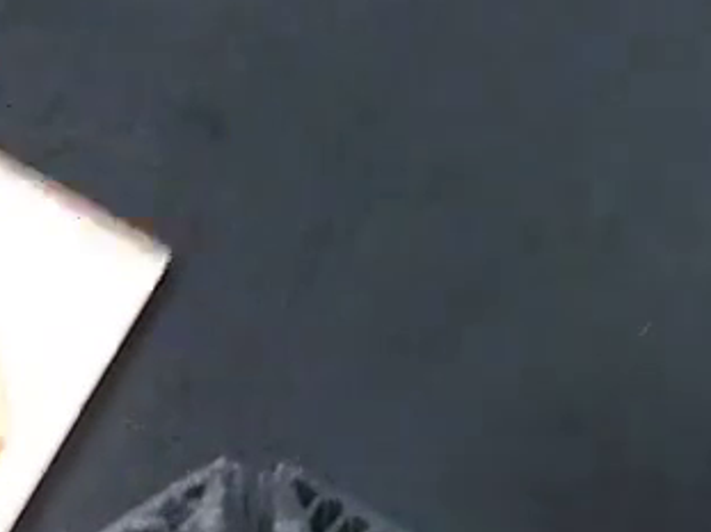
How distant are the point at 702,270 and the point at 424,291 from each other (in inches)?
3.12

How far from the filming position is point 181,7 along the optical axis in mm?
268

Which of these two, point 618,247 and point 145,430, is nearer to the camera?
point 145,430

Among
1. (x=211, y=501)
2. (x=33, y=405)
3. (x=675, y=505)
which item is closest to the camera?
(x=211, y=501)

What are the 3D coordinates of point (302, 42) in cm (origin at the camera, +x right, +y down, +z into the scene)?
(-1.4, -5.8, 27.4)

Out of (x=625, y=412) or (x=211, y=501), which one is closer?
(x=211, y=501)

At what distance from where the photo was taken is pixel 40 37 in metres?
0.26

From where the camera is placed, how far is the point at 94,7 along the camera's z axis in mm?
263

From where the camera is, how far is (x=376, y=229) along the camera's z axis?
26.8 cm

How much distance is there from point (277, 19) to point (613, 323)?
0.12 metres

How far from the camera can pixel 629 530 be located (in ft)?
0.88

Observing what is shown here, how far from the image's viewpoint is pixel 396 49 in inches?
11.01

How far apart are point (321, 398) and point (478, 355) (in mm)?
43

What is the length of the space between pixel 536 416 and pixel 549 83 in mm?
91

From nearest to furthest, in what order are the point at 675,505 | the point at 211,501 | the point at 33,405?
the point at 211,501 < the point at 33,405 < the point at 675,505

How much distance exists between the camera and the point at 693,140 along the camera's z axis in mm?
295

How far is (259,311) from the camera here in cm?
25.6

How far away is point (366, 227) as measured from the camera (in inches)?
10.53

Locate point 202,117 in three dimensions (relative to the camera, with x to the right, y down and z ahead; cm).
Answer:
(-3.9, -3.7, 26.3)

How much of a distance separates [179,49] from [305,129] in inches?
1.47

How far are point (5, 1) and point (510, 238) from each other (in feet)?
0.46

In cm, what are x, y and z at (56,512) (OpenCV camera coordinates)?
(-6.9, 5.7, 23.5)

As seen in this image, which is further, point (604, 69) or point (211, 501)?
point (604, 69)
